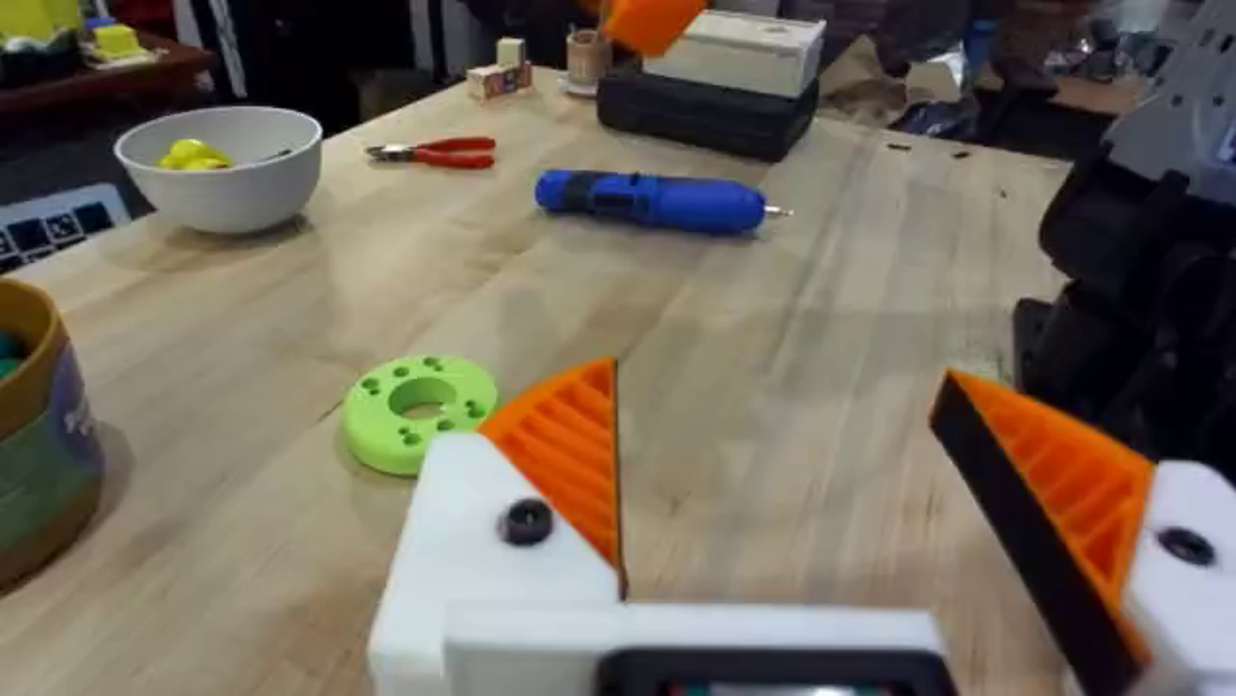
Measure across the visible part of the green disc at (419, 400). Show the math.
Actual span ~ 8.7 cm
Edge pixels: (353, 454), (470, 361)
Span in pixels = sqrt((470 - 353)**2 + (454 - 361)**2) = 149 px
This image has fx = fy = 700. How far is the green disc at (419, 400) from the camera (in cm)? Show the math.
Distance = focal length * actual span / span in pixels = 700 * 8.7 / 149 = 40.9 cm
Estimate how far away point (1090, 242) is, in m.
0.385
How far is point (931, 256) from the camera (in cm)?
62.5
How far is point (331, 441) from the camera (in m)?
0.402
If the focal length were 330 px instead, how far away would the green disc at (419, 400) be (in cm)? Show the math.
Distance = focal length * actual span / span in pixels = 330 * 8.7 / 149 = 19.3 cm
